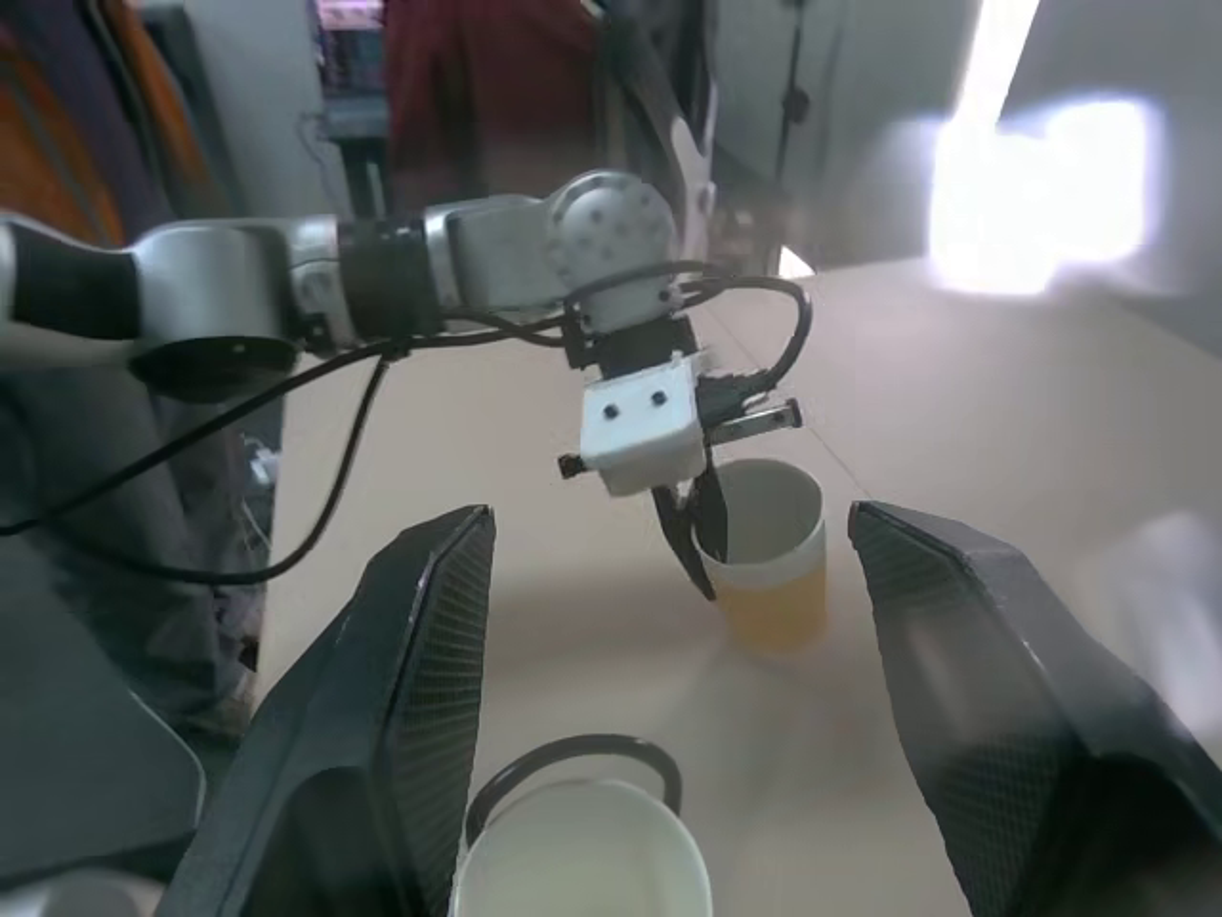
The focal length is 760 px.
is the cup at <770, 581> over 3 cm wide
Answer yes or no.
Yes

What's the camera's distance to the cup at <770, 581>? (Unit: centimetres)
36.0

